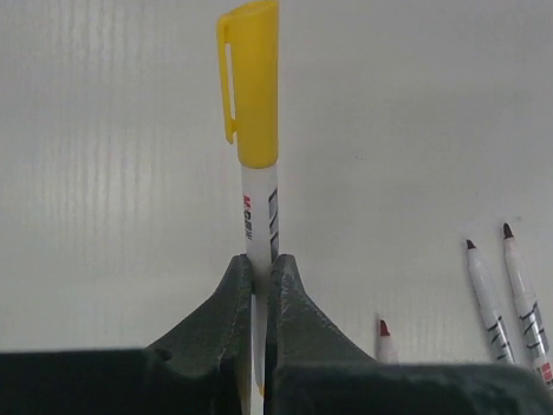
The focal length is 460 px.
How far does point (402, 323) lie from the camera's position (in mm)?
213

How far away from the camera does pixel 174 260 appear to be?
20.4 centimetres

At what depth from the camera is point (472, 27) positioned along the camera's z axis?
204 millimetres

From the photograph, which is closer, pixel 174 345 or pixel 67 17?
pixel 174 345

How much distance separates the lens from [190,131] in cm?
20.0

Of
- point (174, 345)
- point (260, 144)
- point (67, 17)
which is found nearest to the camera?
point (174, 345)

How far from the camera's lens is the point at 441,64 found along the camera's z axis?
205 mm

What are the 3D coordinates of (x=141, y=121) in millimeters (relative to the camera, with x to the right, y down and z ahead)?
(-58, -37, 198)

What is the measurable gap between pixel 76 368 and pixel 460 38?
0.706 ft

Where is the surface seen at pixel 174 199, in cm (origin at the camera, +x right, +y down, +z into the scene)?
(-4.4, -0.4, 20.2)

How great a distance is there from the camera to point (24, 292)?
0.20 m

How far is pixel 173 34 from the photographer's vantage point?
0.20 meters

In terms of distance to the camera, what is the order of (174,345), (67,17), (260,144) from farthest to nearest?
1. (67,17)
2. (260,144)
3. (174,345)

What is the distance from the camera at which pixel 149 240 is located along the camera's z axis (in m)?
0.20

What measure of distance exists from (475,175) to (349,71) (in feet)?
0.25

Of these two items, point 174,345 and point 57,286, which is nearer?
point 174,345

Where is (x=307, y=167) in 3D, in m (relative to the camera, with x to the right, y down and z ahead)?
(0.014, -0.018, 0.205)

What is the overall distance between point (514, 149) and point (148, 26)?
0.574 ft

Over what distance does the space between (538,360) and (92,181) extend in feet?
0.71

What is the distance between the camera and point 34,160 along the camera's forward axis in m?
0.20

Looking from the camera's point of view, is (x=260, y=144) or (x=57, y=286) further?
(x=57, y=286)

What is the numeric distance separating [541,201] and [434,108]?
69 mm

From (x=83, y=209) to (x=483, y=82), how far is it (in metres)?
0.19
